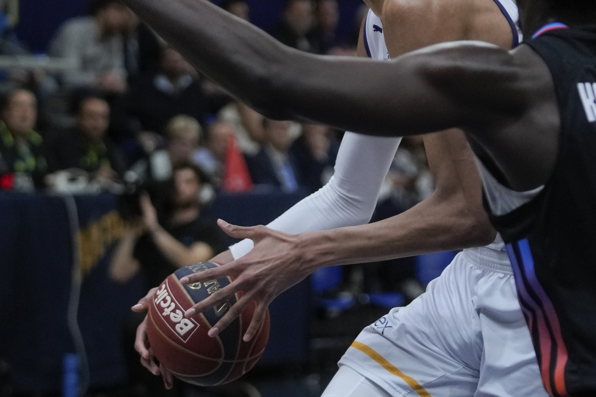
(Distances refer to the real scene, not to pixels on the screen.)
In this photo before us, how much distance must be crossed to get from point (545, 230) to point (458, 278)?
1.38 m

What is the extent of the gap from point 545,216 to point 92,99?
24.8 feet

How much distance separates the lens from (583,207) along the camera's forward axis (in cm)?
261

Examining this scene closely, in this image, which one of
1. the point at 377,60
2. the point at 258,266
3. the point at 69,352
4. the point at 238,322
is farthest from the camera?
the point at 69,352

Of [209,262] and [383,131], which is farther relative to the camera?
[209,262]

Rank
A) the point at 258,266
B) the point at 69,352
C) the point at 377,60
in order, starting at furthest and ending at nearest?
the point at 69,352, the point at 258,266, the point at 377,60

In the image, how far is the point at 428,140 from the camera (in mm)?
3736

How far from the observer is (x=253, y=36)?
2568mm

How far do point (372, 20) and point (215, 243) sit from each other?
17.1 ft

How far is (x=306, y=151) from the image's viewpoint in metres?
11.1

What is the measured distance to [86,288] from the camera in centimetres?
941

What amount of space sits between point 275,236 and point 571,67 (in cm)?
115

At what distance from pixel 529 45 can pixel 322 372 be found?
8269mm

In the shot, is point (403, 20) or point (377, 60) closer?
point (377, 60)

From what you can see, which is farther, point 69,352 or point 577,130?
point 69,352

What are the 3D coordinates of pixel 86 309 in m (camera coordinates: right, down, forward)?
(-1.43, 0.75, 9.40)

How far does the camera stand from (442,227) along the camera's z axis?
142 inches

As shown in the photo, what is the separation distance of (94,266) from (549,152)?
7104mm

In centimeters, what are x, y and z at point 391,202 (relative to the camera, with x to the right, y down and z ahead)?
(74, 3, 1090)

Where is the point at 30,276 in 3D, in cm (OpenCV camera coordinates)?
(-177, 52, 917)

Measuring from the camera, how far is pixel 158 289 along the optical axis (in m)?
4.08

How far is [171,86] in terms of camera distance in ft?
36.1

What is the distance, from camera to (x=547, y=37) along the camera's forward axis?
2.69 meters
